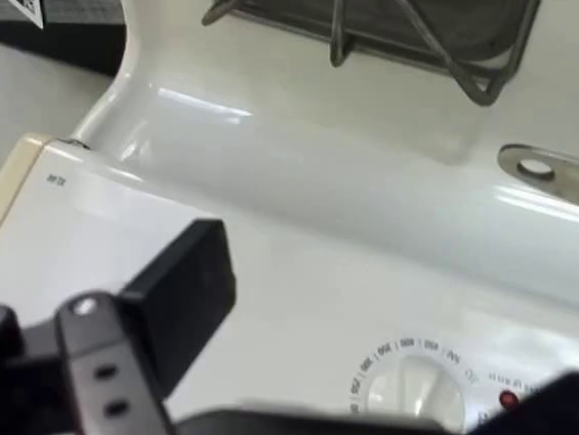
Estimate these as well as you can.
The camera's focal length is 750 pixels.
(1) How far does point <83, 58> lie from the point of view of this shot?
Solution: About 526 mm.
(2) Give the depth of point <381, 357> relative to the camera.
Solution: About 410 mm.
(3) Tell me how far into the scene point <18, 256> sits, measured from the camera.
Solution: About 404 mm.
(4) Distance of point <63, 61> from the lens?
Solution: About 534 mm.
(5) What's the z-distance of point <342, 352> from the camera?
Solution: About 408 mm.
(6) What is the Euclidean distance between point <83, 58> and point <342, 352>?
Solution: About 278 mm.
